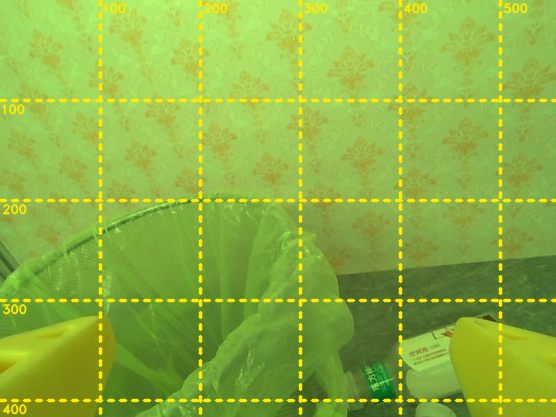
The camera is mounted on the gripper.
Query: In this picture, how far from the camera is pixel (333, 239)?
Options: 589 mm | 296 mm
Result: 589 mm
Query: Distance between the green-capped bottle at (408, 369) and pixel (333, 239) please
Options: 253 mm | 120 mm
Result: 253 mm
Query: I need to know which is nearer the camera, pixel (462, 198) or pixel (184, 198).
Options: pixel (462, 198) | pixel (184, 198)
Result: pixel (184, 198)
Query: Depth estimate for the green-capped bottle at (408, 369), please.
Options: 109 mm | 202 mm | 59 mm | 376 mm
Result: 376 mm
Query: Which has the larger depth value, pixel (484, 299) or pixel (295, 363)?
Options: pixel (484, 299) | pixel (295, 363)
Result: pixel (484, 299)
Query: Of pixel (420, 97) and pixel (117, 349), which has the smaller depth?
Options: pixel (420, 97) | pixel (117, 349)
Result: pixel (117, 349)
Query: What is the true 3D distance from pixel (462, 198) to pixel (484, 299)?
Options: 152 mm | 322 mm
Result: 152 mm
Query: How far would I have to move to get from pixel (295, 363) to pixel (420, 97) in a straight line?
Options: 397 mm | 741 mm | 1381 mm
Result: 397 mm
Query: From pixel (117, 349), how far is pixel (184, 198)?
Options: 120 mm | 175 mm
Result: 175 mm
